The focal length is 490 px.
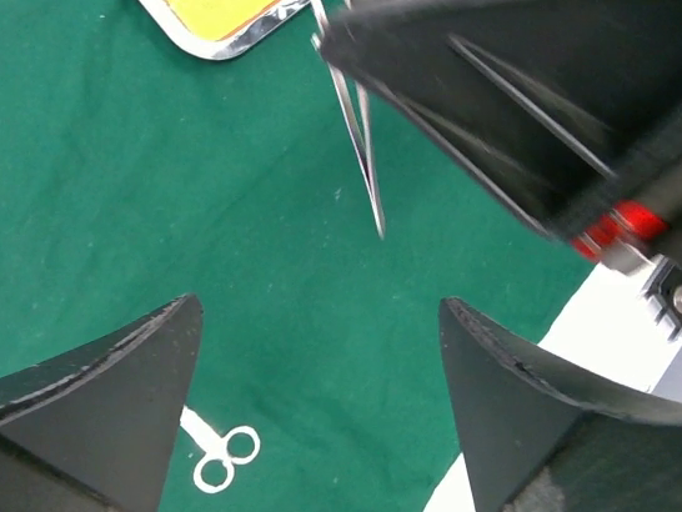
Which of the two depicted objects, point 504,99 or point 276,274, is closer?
point 504,99

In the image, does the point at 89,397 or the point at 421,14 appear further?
the point at 421,14

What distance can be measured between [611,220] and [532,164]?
0.024 m

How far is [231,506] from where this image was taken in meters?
0.365

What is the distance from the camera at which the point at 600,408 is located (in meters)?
0.066

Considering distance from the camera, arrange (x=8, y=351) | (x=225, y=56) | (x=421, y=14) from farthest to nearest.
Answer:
(x=225, y=56) > (x=8, y=351) > (x=421, y=14)

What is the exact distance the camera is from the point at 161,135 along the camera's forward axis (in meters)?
0.348

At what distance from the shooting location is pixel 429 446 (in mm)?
421

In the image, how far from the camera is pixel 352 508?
39.7cm

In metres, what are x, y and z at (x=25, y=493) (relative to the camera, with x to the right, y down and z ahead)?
(-0.043, 0.033, 0.067)

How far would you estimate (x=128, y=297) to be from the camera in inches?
13.40

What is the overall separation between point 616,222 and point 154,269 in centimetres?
30.6

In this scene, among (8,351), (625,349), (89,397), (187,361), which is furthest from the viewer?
(625,349)

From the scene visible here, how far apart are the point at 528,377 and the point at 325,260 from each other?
0.310 metres

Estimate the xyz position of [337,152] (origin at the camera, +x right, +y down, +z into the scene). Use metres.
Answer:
(-0.003, -0.083, 0.395)

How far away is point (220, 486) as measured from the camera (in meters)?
0.361

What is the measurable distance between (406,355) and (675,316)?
1.069 ft

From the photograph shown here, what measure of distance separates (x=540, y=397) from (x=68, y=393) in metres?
0.074

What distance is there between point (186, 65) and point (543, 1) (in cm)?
30.9

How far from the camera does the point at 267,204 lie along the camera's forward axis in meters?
0.375

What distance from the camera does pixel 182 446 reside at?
353 mm

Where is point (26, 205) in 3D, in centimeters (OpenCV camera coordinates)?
(-20.8, -3.3, 31.9)

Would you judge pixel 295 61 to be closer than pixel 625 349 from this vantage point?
Yes
